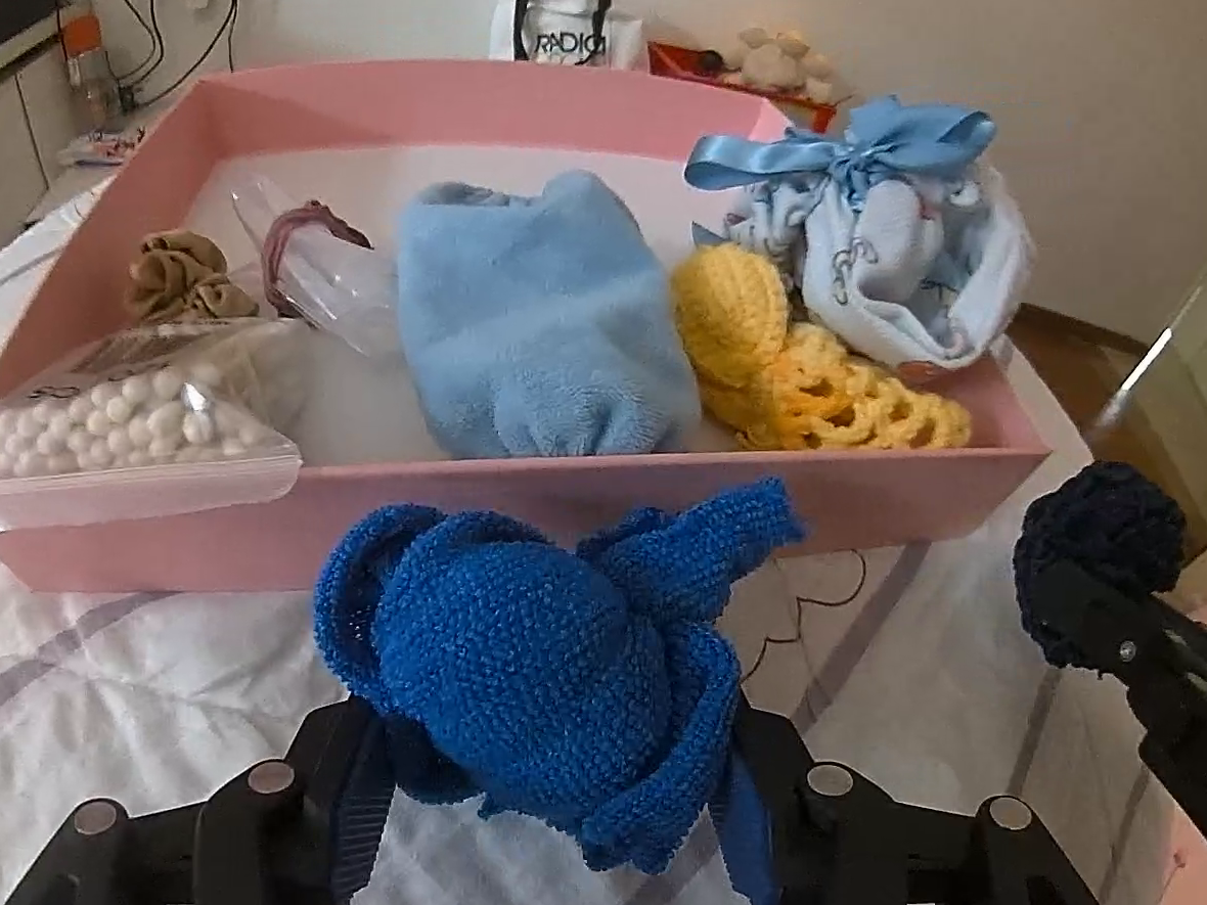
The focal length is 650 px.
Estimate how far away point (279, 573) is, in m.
0.14
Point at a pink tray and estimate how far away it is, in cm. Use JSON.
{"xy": [857, 501], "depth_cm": 15.2}
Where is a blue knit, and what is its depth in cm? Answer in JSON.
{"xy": [528, 672], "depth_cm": 7.8}
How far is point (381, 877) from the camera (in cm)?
11.8
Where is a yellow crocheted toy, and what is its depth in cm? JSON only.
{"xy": [777, 381], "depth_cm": 15.6}
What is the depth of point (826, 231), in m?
0.15
